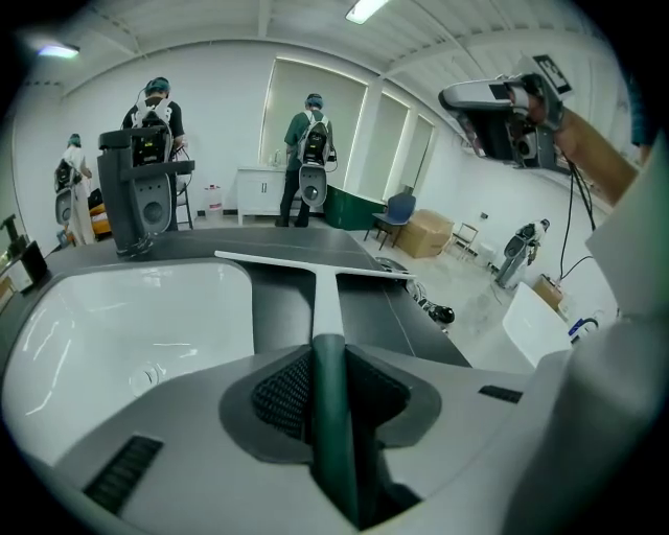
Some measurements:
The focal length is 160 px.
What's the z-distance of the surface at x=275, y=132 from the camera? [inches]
Approximately 75.9 inches
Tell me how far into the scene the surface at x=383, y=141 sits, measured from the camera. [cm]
Approximately 260.4 centimeters
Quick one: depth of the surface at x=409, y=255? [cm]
Approximately 239.0 centimeters
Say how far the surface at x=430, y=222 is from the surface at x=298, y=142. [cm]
Approximately 222.6 centimeters
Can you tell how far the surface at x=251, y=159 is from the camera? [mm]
Approximately 1995 millimeters
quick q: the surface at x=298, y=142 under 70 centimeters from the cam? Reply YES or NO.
NO
